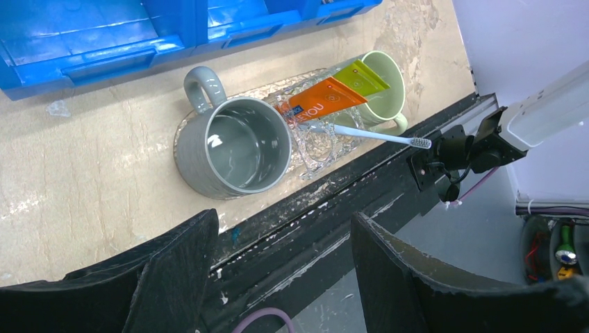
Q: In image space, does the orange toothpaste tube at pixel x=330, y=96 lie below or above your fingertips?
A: In the photo, the orange toothpaste tube at pixel x=330, y=96 is above the fingertips.
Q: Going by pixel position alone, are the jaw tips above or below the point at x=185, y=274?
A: The jaw tips appear above the point at x=185, y=274 in the picture.
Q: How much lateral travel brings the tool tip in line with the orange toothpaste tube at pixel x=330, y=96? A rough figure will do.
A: Maybe 4 centimetres right.
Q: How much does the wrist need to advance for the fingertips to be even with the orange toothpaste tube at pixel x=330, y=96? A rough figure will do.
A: Roughly 15 centimetres ahead of the tips.
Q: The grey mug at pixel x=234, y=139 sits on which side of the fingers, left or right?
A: Left, judging by the image.
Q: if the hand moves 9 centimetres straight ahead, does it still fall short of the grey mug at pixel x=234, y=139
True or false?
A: True.
